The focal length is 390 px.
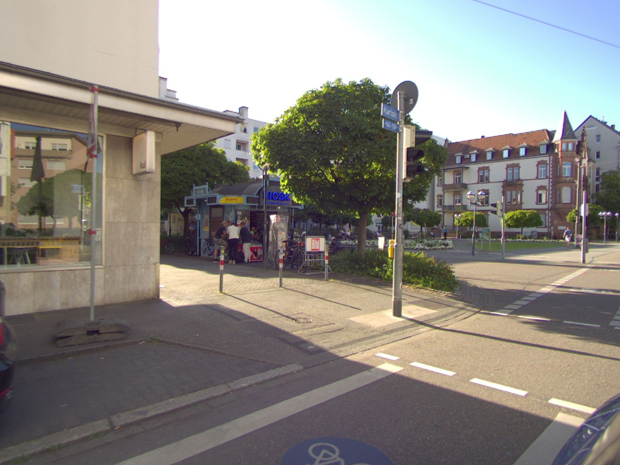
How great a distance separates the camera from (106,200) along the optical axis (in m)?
6.38

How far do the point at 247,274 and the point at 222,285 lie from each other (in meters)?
2.44

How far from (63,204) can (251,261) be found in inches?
295

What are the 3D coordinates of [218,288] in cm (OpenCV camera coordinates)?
(-198, 117, 835)

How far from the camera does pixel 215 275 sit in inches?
415

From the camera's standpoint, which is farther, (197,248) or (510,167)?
(510,167)

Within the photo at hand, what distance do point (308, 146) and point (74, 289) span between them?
6659 mm

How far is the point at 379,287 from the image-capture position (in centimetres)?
958

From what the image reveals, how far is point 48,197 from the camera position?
10.9 metres

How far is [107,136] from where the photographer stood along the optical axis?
634cm

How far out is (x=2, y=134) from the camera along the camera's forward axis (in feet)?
33.1

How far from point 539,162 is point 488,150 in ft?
28.8

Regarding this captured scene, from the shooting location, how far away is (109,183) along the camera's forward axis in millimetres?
6400

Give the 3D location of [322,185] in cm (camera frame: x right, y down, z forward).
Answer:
(39, -152, 1317)

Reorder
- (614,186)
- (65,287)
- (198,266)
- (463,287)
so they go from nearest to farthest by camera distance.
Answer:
(65,287), (463,287), (198,266), (614,186)

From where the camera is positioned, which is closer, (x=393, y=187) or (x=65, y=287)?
(x=65, y=287)

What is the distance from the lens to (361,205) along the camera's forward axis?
13334 millimetres

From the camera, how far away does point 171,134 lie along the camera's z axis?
7281 millimetres

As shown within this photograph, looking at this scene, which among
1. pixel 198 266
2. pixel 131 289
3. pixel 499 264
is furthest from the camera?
pixel 499 264

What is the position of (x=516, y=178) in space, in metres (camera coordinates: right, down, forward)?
(35.24, -8.91, 70.42)

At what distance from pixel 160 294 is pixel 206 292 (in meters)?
1.00

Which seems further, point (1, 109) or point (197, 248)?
point (197, 248)

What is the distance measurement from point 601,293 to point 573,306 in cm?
254
